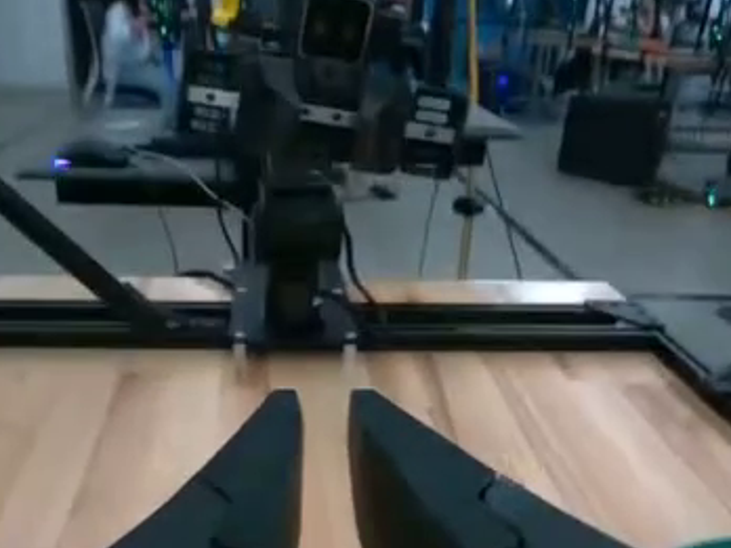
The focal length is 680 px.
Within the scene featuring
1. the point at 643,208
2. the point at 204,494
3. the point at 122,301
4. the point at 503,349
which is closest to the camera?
the point at 204,494

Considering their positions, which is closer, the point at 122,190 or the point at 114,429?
the point at 114,429

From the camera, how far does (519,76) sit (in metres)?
5.682

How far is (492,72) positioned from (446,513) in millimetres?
5942

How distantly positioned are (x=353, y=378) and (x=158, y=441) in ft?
0.630

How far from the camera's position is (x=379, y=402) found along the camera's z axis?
0.332 feet

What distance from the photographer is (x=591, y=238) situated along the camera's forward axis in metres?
3.734

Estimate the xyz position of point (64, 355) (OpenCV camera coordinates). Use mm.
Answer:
(-290, 79, 618)

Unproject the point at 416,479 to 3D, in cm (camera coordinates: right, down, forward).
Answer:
(0.5, 2.3, 7.6)

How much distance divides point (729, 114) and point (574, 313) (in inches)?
198.27

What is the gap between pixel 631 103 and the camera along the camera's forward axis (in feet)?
15.133

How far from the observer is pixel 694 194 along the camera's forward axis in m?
4.471

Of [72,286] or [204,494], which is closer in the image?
[204,494]

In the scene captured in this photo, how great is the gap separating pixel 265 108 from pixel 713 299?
3.071 m

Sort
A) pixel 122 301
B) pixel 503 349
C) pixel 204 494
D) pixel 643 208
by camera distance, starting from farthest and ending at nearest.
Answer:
1. pixel 643 208
2. pixel 503 349
3. pixel 122 301
4. pixel 204 494

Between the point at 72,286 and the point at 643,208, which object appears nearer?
the point at 72,286

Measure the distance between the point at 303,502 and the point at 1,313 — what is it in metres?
0.400

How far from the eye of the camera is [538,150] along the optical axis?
5.423 meters

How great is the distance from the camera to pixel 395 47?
1.498 feet

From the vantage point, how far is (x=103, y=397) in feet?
1.843

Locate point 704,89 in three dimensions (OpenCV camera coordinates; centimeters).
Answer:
(235.5, -129.5, 519.7)

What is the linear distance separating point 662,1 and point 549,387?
17.646 feet

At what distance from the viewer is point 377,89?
0.427 m
